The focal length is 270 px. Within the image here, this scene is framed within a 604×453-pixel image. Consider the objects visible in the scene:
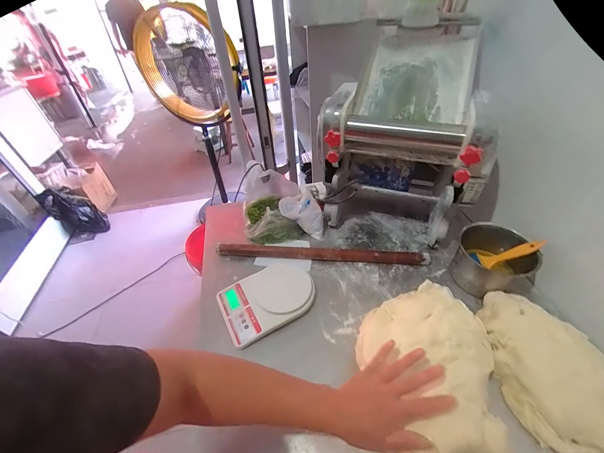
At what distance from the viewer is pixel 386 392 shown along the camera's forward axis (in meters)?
0.367

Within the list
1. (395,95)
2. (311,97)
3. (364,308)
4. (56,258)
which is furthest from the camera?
(56,258)

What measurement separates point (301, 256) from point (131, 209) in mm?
2123

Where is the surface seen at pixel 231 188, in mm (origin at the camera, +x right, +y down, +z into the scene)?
(-602, -317, 2277)

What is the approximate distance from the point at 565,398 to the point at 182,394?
22.50 inches

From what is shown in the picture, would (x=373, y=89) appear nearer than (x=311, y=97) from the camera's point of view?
Yes

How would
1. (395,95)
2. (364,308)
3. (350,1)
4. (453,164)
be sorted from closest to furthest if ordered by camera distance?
(453,164)
(364,308)
(395,95)
(350,1)

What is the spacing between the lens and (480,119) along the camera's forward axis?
1.663ft

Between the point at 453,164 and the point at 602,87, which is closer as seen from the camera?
the point at 453,164

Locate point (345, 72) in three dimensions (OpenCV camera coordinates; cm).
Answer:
(18.2, -63.9, 111.4)

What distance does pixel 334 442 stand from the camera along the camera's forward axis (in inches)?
17.73

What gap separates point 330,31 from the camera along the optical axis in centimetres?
100.0

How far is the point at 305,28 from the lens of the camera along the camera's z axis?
104.8 centimetres

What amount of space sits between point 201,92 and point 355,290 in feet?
5.401

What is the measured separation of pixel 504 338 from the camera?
1.663ft

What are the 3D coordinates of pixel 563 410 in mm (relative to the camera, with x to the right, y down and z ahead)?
(410, 289, 420)

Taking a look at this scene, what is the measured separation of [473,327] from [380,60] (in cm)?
65.5

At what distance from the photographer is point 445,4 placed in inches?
29.01

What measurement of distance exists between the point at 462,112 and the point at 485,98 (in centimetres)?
4.7

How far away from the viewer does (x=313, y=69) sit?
1.164 metres

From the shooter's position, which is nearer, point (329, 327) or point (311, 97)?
point (329, 327)

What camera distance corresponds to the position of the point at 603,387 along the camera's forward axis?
1.404 ft

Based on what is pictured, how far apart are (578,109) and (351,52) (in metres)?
0.741
